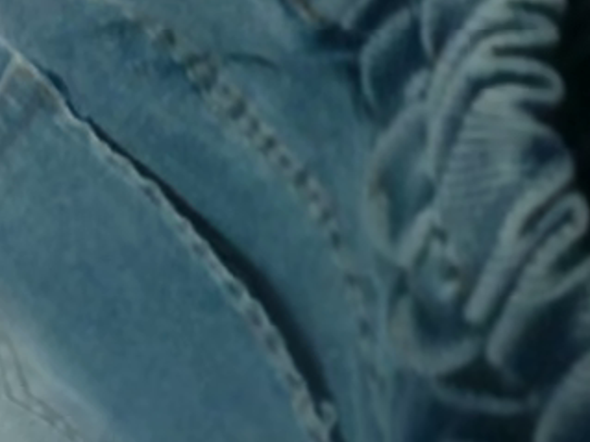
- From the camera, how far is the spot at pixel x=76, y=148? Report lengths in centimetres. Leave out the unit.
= 22.4
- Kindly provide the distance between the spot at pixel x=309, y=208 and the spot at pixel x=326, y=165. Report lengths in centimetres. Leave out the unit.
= 1.5
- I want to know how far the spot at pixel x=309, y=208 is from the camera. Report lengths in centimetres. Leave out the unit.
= 18.4
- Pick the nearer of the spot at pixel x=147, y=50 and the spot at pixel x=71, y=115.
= spot at pixel x=147, y=50
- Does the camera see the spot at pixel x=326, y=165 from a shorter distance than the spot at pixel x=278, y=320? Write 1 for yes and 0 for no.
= 1
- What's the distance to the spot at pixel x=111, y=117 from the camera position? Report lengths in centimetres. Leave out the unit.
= 20.7
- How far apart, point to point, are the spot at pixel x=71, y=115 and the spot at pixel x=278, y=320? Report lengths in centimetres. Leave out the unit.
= 5.6
